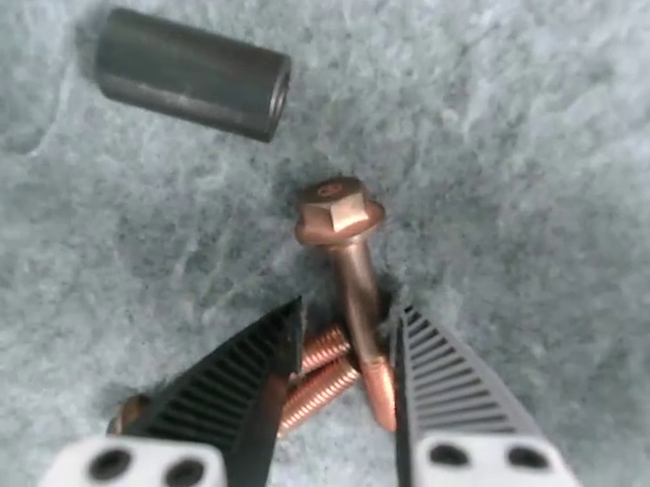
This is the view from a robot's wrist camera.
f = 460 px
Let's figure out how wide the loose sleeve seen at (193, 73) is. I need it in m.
I'd say 0.016 m.

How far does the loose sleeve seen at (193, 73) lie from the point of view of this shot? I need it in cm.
8.2 cm, roughly.

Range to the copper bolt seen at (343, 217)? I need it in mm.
95 mm or so.

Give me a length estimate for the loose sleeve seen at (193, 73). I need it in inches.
1.3 in end to end.

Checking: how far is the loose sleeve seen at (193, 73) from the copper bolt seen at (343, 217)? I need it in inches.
Around 1.5 in, point to point.

